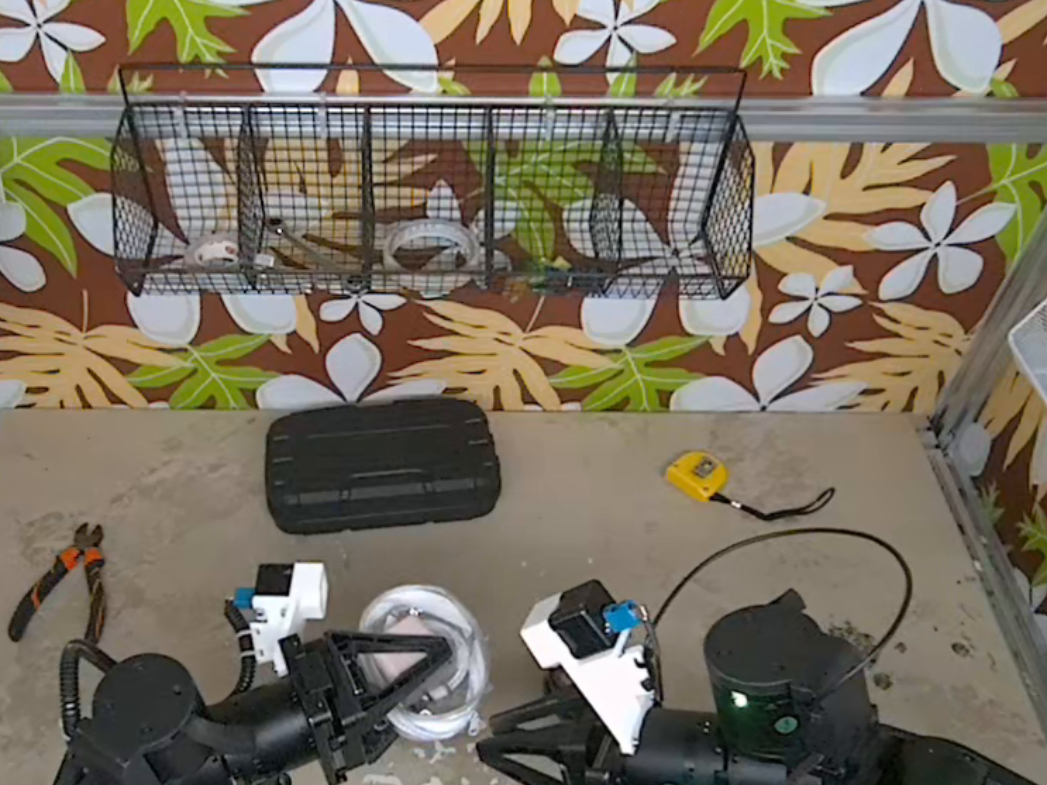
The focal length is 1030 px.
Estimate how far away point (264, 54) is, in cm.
92.3
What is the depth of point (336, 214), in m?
1.020
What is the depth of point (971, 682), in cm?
102.0
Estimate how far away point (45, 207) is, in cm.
105.1
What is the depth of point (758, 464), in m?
1.201
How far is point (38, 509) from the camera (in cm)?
115.2
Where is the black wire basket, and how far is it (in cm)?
(285, 179), 100.0 cm
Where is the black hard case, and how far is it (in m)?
(333, 465), 1.117 m
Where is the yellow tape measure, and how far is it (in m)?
(699, 475), 1.160 m
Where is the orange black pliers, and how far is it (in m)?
(88, 553), 1.096 m
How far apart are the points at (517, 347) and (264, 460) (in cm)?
32.2
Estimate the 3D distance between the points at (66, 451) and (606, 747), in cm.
85.8
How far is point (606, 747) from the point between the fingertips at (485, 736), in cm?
10.7
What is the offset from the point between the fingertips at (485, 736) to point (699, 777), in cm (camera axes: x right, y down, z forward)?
10.9, 0.3, -9.4
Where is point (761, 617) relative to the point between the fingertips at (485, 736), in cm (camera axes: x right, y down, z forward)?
13.1, -8.6, -12.6
